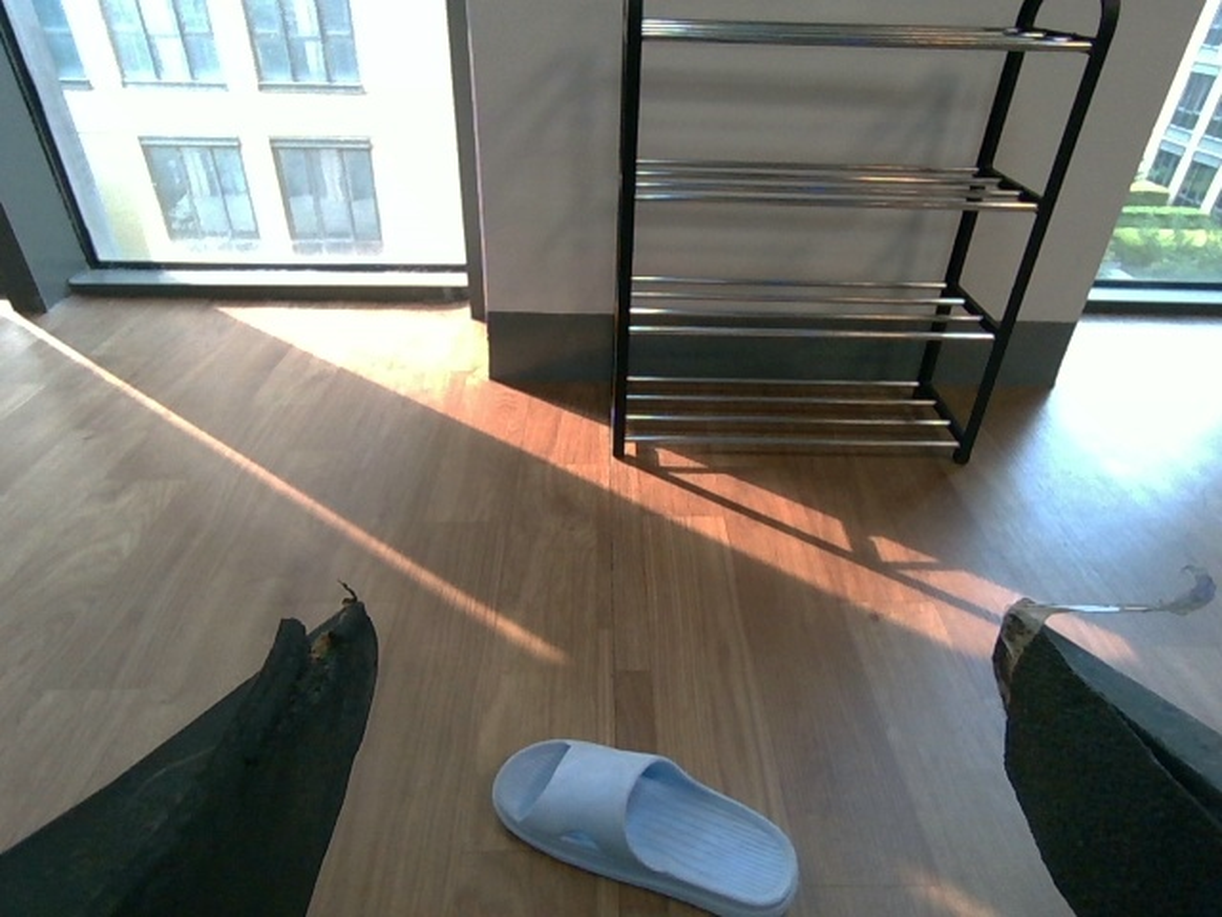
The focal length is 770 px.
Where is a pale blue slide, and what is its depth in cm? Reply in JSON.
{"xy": [617, 812], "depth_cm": 55.8}
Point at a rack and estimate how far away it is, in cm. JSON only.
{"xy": [948, 310], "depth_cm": 123.8}
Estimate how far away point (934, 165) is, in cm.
112.5
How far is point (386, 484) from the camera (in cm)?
96.9
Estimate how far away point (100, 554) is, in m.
0.843
